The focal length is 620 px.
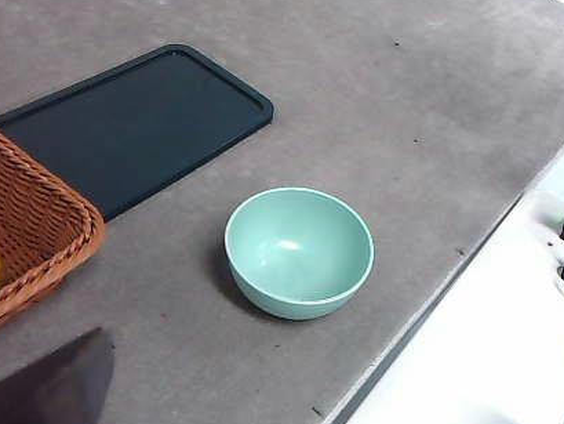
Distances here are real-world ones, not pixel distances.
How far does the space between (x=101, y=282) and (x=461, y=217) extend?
34.7 centimetres

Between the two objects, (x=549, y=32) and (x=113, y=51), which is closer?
(x=113, y=51)

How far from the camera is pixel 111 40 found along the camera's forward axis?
744 mm

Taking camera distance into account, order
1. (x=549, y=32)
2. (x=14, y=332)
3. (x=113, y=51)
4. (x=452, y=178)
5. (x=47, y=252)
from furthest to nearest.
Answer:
(x=549, y=32) → (x=113, y=51) → (x=452, y=178) → (x=47, y=252) → (x=14, y=332)

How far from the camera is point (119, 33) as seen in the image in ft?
2.477

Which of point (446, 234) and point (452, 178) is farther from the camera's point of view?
point (452, 178)

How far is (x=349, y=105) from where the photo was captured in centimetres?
73.0

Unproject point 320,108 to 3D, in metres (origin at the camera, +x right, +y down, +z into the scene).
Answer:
(0.044, -0.120, 0.717)

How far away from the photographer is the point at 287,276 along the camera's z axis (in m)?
0.548

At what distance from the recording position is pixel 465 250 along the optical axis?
59.8 centimetres

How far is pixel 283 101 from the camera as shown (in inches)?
28.23

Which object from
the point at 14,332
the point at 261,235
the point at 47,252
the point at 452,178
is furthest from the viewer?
the point at 452,178

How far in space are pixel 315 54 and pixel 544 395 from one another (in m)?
0.489

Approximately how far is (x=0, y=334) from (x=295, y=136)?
1.113 feet

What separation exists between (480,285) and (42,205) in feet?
1.247

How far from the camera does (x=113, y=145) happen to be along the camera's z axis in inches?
24.58

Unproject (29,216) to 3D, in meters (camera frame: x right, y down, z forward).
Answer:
(-0.195, 0.003, 0.514)

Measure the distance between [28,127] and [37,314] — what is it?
0.212 meters

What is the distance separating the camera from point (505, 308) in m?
0.554

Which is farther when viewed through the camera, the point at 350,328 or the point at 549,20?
the point at 549,20

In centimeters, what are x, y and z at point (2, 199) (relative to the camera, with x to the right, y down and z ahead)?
(-22.1, -1.0, 52.7)

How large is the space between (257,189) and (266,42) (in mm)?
262

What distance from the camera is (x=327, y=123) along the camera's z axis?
70.2 cm
